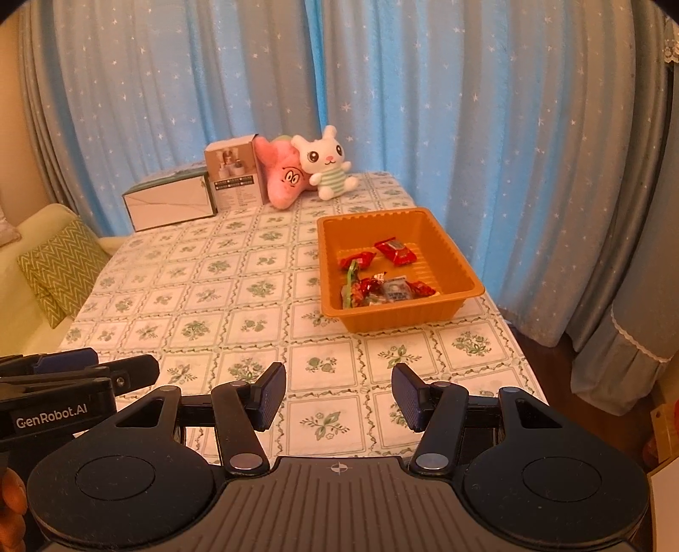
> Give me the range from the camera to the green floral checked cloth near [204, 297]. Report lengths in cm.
~54.8 cm
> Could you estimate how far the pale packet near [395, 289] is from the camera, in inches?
~18.9 in
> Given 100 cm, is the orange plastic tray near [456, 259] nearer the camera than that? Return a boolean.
True
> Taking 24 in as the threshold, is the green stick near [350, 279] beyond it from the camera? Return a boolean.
False
